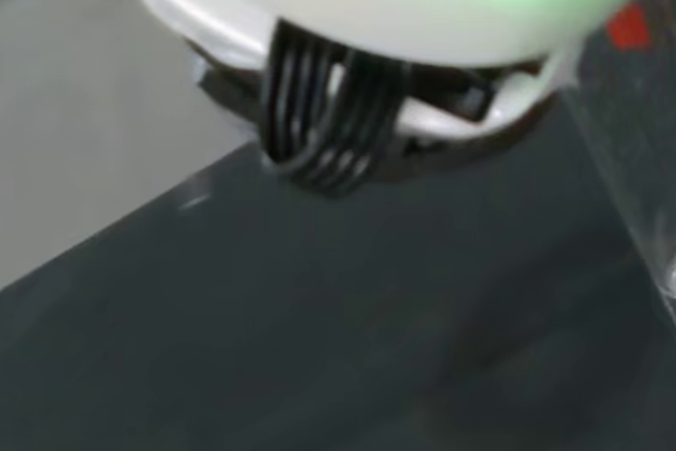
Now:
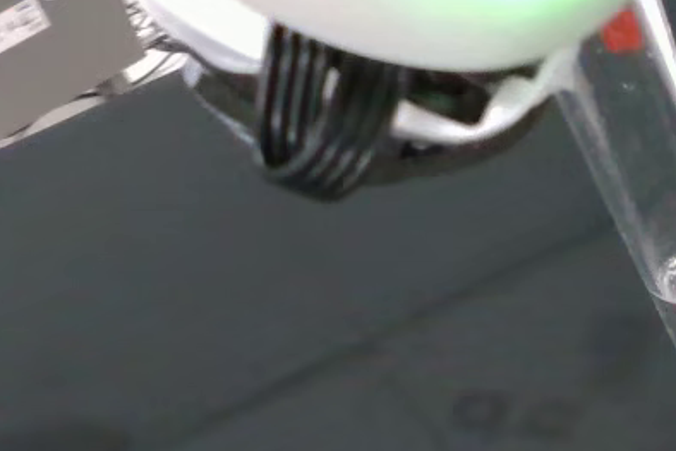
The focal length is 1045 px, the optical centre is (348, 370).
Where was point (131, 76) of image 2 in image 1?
out of view
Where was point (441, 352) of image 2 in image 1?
out of view
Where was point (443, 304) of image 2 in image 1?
out of view
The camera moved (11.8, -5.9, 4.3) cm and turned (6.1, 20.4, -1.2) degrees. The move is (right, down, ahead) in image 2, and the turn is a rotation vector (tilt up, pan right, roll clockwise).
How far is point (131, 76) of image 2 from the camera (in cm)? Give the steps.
Match in image 1: out of view, so can't triangulate
Depth: about 190.6 cm
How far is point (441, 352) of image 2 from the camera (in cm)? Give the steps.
Match in image 1: out of view, so can't triangulate
Depth: about 51.9 cm
